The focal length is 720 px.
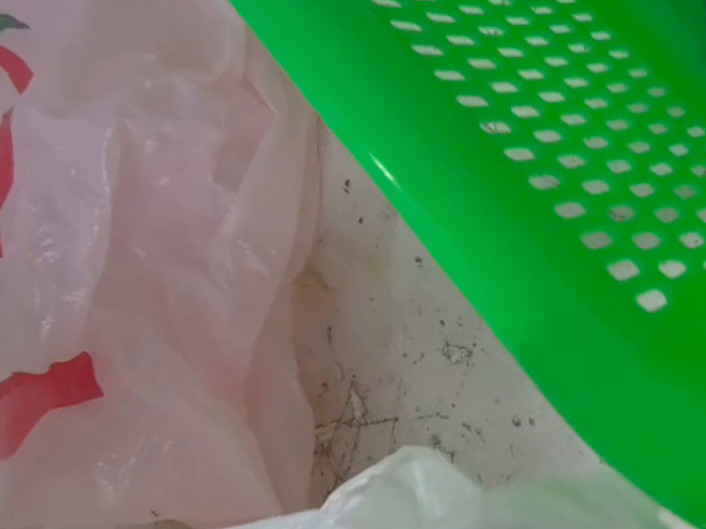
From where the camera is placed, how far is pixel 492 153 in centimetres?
13.2

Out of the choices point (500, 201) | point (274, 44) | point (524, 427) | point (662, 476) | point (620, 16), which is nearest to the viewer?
point (662, 476)

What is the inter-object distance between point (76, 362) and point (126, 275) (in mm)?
33

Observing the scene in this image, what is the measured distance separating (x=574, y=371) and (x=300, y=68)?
0.247 feet

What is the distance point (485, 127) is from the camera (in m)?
0.137

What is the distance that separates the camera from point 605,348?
0.109 m

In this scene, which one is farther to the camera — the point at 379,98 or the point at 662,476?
the point at 379,98

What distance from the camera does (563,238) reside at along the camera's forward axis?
122 mm

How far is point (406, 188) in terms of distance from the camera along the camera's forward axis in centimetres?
13.2

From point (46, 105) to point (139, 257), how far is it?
0.161 feet

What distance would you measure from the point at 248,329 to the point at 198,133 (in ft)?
0.205

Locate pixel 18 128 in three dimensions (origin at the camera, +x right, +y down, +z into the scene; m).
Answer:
(-0.096, -0.039, 0.276)

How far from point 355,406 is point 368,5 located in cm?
18.0

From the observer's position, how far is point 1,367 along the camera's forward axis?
30.0 centimetres

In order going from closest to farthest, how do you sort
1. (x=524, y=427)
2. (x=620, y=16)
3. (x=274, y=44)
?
(x=274, y=44)
(x=620, y=16)
(x=524, y=427)

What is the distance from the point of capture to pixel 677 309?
0.115 metres

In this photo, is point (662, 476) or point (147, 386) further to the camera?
point (147, 386)

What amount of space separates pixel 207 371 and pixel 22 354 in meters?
0.060

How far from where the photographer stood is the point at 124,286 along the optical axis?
0.907 feet

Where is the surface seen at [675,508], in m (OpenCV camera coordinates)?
(0.046, 0.034, 0.097)

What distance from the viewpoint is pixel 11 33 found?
280 mm

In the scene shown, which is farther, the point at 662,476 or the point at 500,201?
the point at 500,201

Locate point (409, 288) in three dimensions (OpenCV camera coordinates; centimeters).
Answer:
(2.2, 0.8, 27.4)
